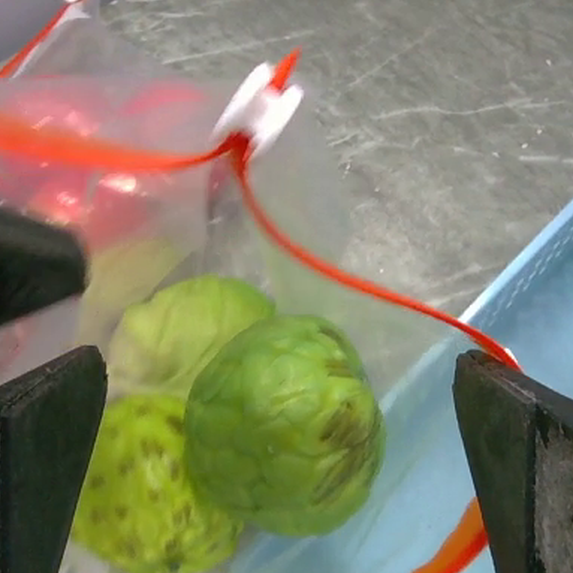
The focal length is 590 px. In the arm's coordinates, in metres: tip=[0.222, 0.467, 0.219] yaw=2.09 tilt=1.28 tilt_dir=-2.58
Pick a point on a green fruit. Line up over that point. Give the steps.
Green fruit: pixel (285, 436)
Spot straight below the gripper: (301, 380)
Error right in the image ≈ -0.005 m
Error up in the image ≈ -0.015 m
Image right, in the arm's axes = (cos(yaw), sin(yaw)) = (cos(2.09), sin(2.09)) = (-0.496, 0.868)
Image up, in the arm's axes = (-sin(yaw), cos(yaw)) = (-0.868, -0.496)
Move = error right * image right + error up * image up = -0.005 * (-0.496, 0.868) + (-0.015) * (-0.868, -0.496) = (0.015, 0.003) m
Target = tip + move = (0.222, 0.467) + (0.015, 0.003) = (0.237, 0.470) m
Length of the move = sqrt(0.015^2 + 0.003^2) = 0.015 m
Lined up already (within 0.02 m)? 0.015 < 0.02, so yes
